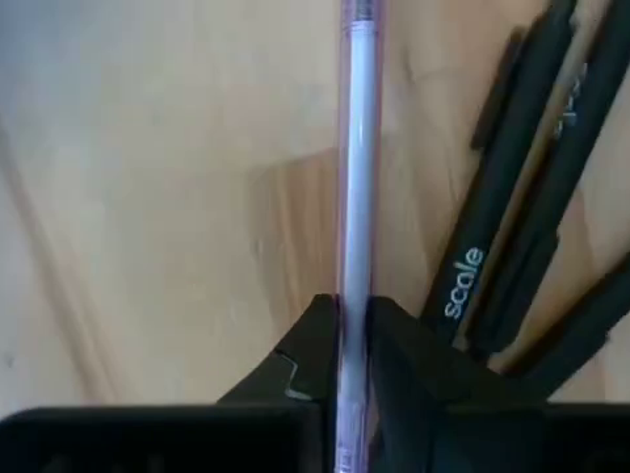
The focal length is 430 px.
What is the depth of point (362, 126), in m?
0.10
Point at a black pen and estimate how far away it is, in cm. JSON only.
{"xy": [511, 289], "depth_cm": 11.3}
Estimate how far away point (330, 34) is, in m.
0.11
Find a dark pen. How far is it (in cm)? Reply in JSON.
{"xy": [551, 33], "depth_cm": 10.3}
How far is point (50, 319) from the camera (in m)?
0.12
